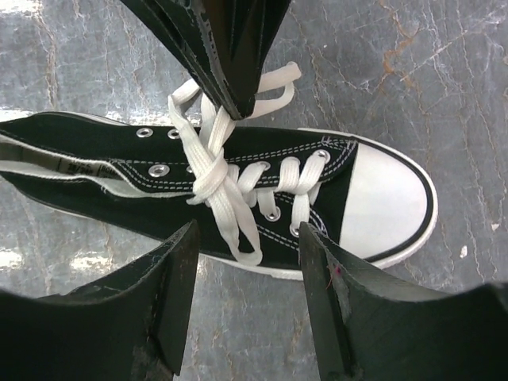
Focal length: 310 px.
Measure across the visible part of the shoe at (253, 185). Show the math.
Physical size ≈ 23.3 cm
Edges: (33, 115), (425, 240)
Size in pixels = √((425 − 33)² + (240 − 115)²) = 411 px
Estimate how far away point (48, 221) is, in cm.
21.1
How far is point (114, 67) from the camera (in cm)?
21.8
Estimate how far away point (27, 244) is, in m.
0.210
